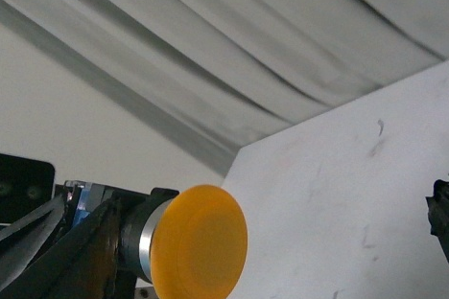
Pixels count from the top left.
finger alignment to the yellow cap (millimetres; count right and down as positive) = (-17, 24)
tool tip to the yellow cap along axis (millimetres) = 7
